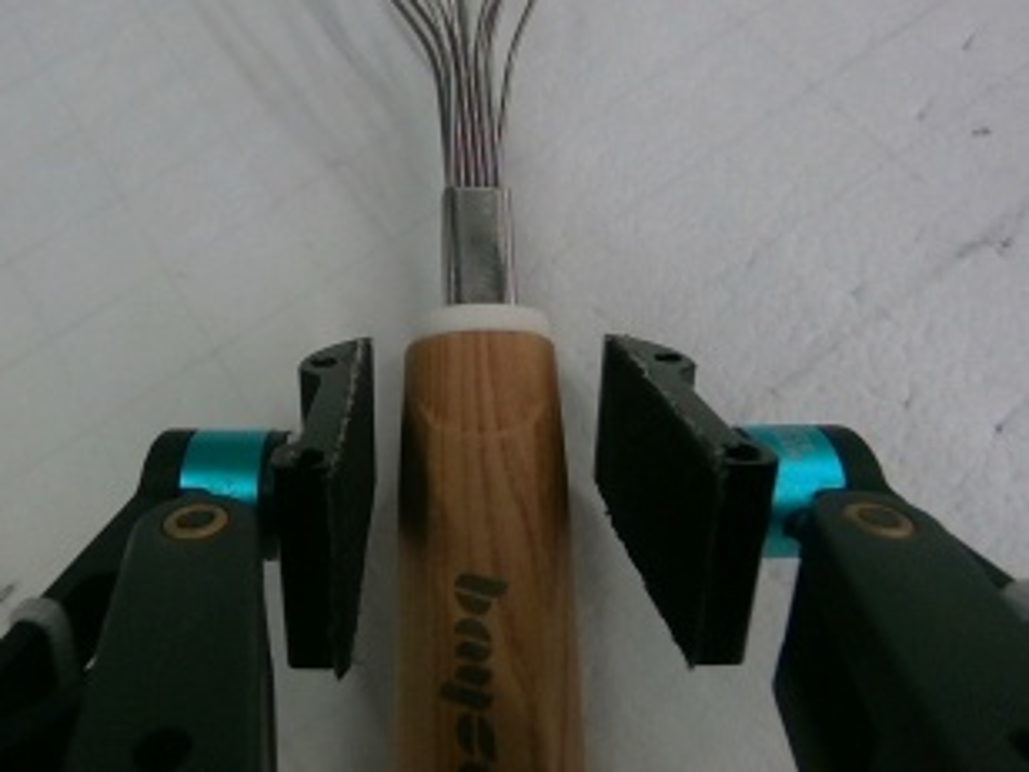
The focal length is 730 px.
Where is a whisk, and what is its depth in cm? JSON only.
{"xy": [489, 690], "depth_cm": 7.3}
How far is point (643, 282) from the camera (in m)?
0.121
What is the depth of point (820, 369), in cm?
11.3
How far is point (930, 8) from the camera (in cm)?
13.6
